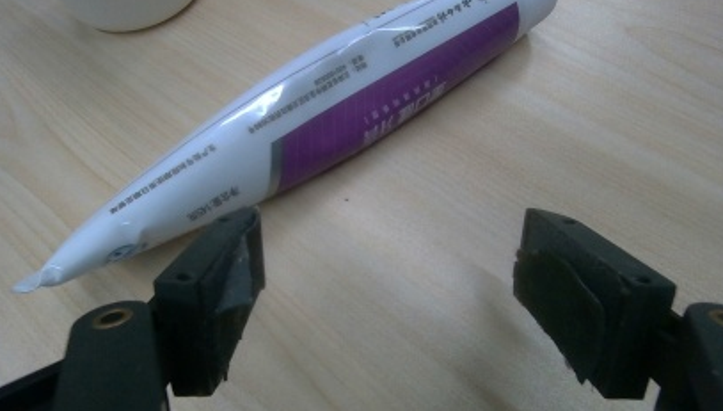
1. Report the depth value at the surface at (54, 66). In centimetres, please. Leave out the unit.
17.6
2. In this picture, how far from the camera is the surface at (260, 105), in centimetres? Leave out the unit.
11.6
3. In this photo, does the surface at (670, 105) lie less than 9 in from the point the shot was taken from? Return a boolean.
True
